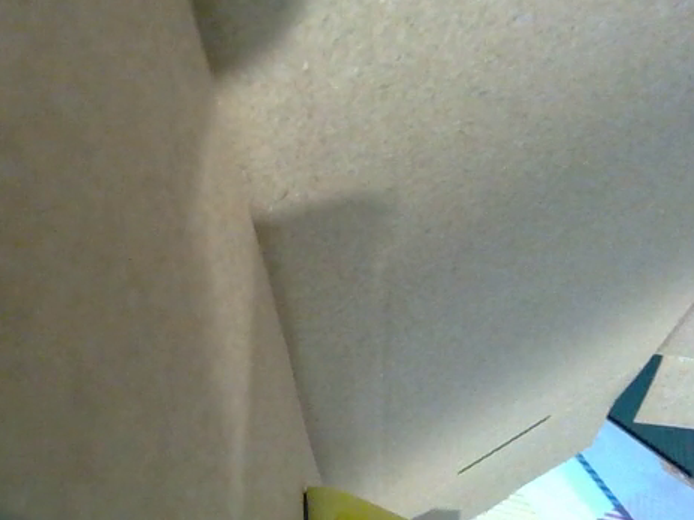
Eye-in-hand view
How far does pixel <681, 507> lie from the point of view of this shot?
Approximately 59 cm.
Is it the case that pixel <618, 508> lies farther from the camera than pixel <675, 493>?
Yep
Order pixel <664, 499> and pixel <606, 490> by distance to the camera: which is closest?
It's pixel <664, 499>.
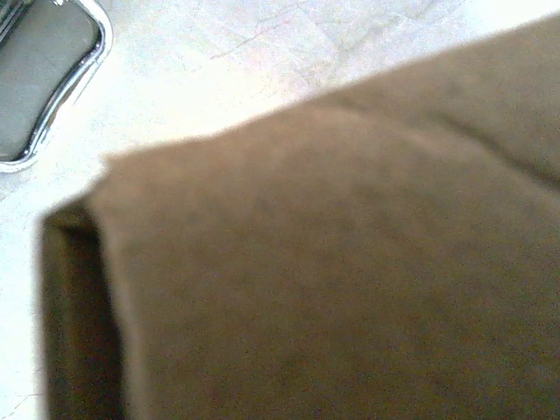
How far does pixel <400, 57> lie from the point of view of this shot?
Approximately 26 cm.
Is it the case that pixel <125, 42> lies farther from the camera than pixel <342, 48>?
Nope
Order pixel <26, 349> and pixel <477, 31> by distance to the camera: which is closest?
It's pixel <26, 349>.
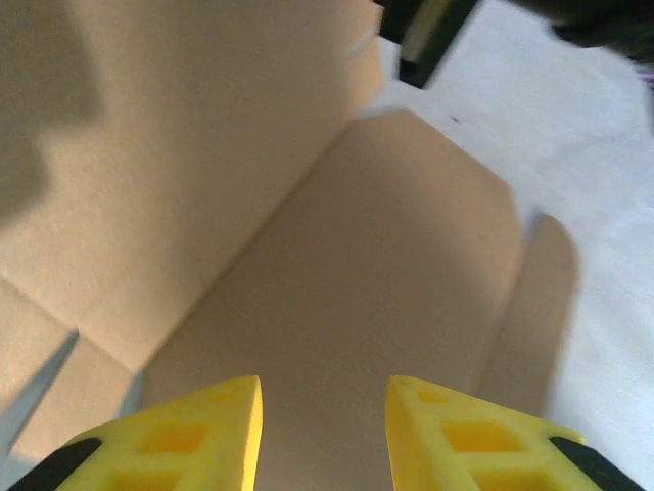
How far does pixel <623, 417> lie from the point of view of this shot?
Approximately 24 cm.
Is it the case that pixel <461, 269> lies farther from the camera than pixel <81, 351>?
Yep
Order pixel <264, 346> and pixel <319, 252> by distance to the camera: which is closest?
It's pixel <264, 346>.
